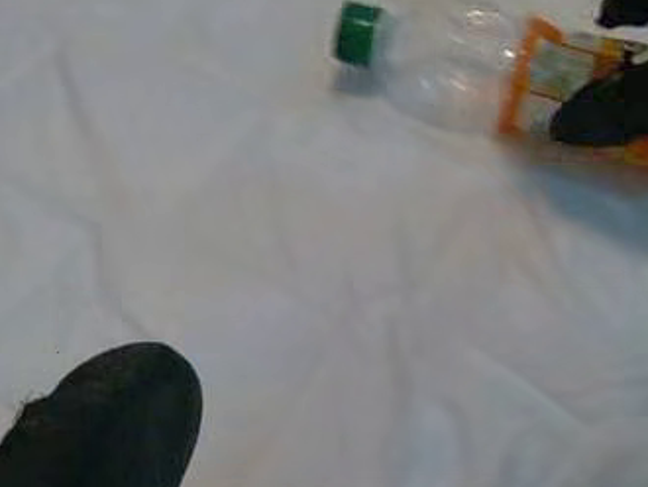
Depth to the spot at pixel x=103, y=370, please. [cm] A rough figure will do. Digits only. 9
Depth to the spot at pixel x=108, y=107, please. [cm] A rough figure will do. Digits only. 41
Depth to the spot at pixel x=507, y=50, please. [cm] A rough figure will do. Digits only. 41
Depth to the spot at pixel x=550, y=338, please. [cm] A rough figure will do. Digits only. 33
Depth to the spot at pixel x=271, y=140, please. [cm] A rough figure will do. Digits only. 39
